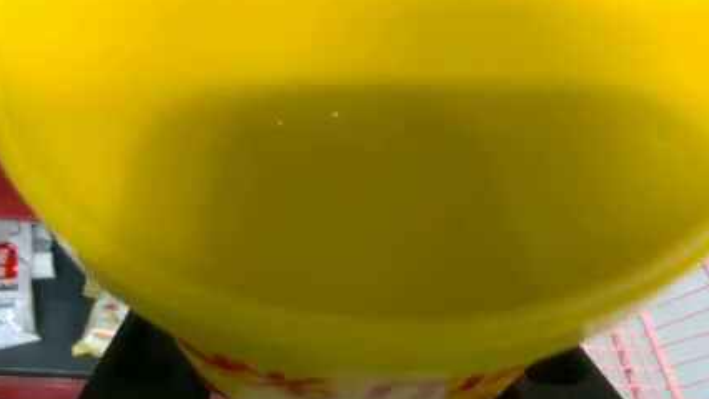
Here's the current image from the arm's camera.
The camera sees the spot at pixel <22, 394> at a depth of 55.3 centimetres.
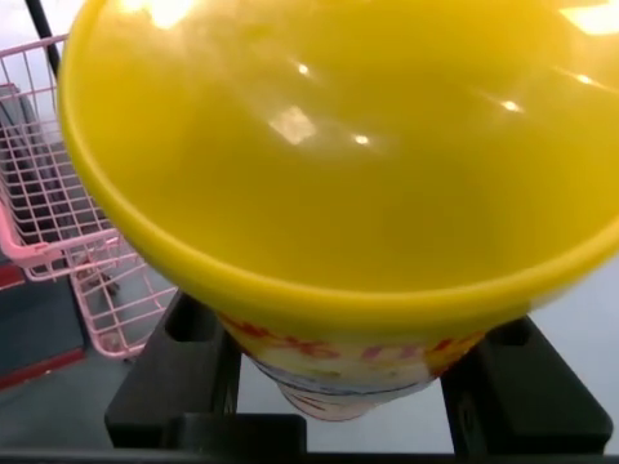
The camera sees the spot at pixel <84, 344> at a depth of 96.5 centimetres.
